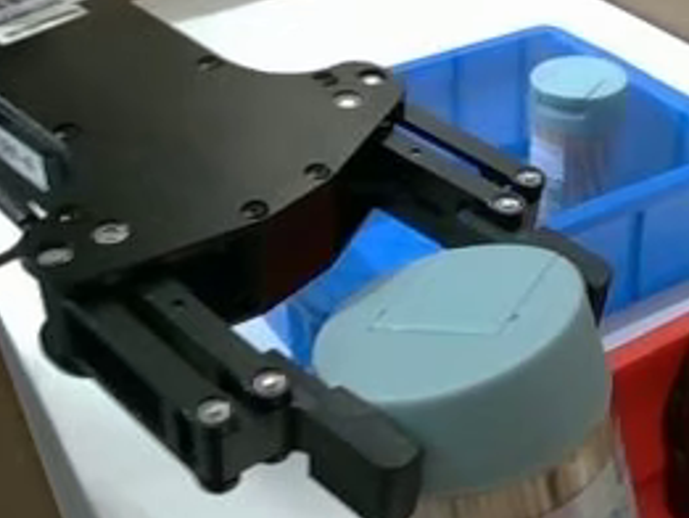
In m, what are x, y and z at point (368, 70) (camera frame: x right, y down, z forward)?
(0.006, -0.042, 0.233)

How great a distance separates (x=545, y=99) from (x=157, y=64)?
318mm

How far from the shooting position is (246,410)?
0.169 metres

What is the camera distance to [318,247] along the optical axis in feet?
0.693

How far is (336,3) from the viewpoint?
0.830 m

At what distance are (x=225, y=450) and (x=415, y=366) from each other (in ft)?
0.108

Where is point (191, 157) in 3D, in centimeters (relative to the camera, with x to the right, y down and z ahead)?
(-2.9, -2.0, 20.7)

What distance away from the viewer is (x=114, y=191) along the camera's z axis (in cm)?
19.9

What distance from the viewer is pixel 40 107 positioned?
0.708 ft

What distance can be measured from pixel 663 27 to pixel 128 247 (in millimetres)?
654

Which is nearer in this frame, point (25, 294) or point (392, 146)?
point (392, 146)

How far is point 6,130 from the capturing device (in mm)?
222

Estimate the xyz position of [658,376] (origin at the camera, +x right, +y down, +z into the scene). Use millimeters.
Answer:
(117, 44, 377)

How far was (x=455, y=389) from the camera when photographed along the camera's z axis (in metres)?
0.162

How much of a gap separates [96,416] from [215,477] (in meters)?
0.314

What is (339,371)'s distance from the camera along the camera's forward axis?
177 mm

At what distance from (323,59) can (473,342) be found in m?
0.601

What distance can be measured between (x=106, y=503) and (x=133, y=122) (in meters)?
0.256

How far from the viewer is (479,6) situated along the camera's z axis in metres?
0.810
